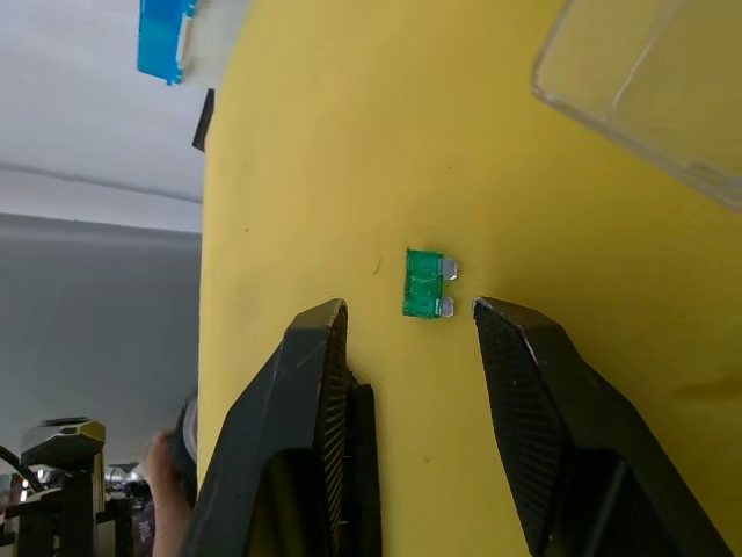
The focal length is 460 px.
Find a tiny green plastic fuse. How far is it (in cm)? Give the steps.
Pixel: (426, 284)
Edges: (427, 319), (433, 250)
Apparent span = √((433 − 427)² + (319 − 250)²) = 69 px
Physical span ≈ 1.7 cm
Distance from the camera = focal length × physical span ÷ apparent span = 460 × 1.7 ÷ 69 = 11.3 cm
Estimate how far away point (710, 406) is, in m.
0.06
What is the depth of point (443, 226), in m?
0.12
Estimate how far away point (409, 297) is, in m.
0.12
